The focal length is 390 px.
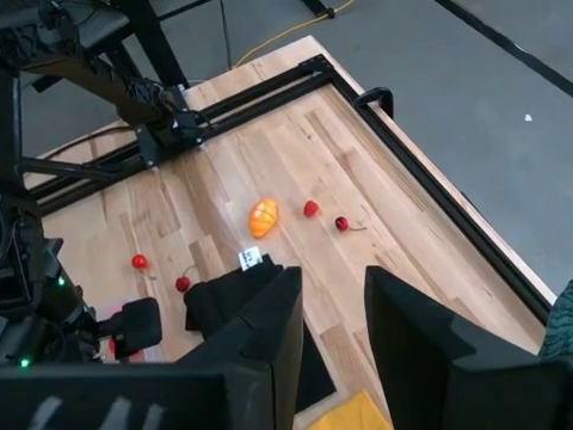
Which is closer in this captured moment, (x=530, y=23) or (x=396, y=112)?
(x=396, y=112)

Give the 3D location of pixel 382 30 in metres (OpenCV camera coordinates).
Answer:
(0.567, -1.086, 2.259)

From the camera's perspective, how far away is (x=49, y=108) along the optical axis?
2293mm

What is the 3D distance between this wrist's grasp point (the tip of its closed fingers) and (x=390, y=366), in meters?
0.030

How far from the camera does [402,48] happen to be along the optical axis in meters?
2.147

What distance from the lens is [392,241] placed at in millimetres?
616

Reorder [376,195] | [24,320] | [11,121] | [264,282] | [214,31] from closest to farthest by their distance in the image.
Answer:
[24,320] < [11,121] < [264,282] < [376,195] < [214,31]

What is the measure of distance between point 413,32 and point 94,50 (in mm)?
1808

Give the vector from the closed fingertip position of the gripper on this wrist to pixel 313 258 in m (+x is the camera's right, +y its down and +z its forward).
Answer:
(0.030, 0.052, 0.518)

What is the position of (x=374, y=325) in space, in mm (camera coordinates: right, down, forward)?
(21, 27, 93)

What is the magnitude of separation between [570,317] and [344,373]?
0.288 metres

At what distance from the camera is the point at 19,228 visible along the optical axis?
323 mm

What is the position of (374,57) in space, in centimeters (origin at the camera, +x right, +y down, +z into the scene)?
(49.1, -87.5, 214.4)

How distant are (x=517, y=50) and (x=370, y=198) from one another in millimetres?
1884

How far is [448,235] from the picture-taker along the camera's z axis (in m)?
0.602

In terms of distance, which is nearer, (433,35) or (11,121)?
(11,121)

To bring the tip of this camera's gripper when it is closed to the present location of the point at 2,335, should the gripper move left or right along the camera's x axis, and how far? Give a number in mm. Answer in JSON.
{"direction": "left", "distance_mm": 234}

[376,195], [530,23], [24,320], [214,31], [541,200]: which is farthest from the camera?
[214,31]

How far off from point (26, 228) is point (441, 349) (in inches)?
14.08

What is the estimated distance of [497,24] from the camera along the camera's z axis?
6.941ft

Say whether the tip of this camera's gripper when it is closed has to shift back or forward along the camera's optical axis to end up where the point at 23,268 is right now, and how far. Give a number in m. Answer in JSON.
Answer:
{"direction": "forward", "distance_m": 0.212}

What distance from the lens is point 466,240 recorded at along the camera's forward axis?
23.33 inches

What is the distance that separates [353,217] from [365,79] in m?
1.618

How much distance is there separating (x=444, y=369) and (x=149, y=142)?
0.828 metres

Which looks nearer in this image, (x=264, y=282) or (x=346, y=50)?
(x=264, y=282)

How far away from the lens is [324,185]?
27.57 inches

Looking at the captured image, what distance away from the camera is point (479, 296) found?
21.44 inches
